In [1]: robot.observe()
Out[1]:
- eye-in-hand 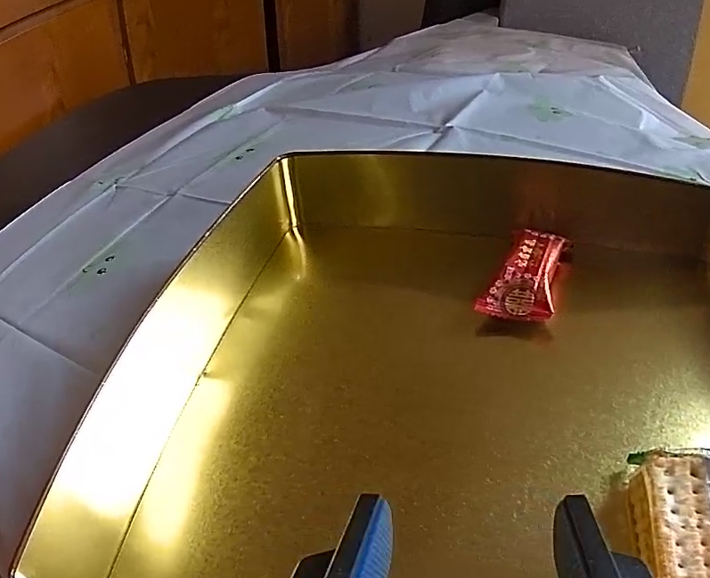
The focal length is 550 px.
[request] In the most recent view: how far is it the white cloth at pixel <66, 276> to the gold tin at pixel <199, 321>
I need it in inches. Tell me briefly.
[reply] Approximately 6.6 inches.
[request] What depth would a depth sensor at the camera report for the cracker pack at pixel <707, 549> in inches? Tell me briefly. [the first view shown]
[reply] About 5.2 inches from the camera.
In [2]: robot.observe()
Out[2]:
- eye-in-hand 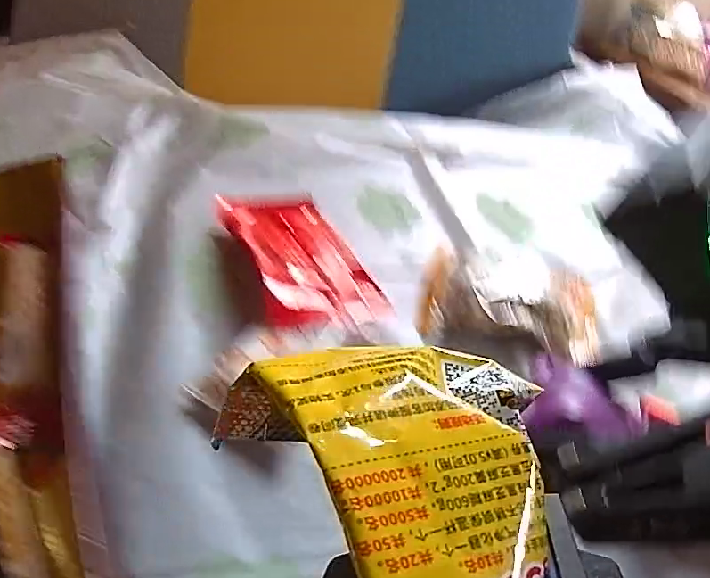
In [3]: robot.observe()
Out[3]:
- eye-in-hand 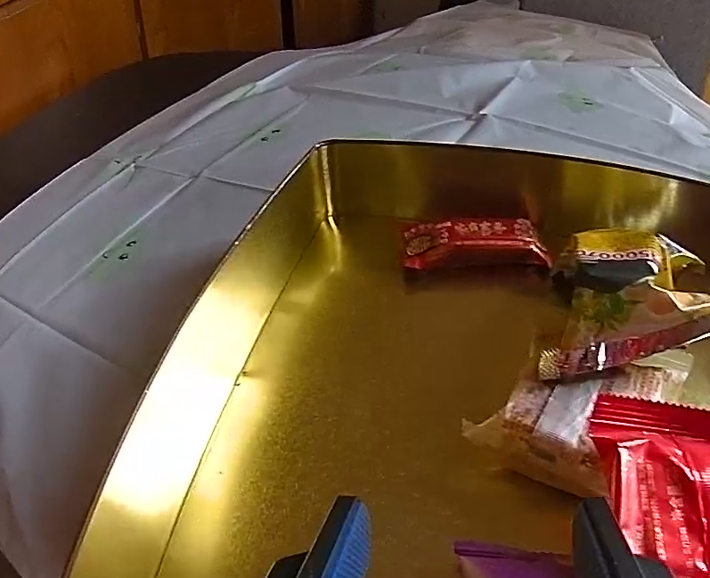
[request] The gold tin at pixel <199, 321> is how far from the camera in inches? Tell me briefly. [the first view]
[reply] Maybe 10.0 inches.
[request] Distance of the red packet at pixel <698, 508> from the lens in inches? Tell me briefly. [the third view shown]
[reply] That's 5.1 inches.
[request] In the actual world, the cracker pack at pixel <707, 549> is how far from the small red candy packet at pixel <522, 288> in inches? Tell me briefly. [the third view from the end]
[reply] Best guess: 6.0 inches.
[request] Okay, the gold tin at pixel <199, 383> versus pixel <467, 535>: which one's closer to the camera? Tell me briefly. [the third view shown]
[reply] Pixel <467, 535> is the nearer one.
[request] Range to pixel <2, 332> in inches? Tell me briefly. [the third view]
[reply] It's about 11.8 inches away.
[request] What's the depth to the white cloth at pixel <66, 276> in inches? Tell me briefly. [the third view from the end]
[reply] The white cloth at pixel <66, 276> sits about 13.9 inches away.
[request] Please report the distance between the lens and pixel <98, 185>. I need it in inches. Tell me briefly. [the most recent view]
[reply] The depth is 16.9 inches.
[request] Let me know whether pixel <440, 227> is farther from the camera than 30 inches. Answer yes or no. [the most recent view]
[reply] No
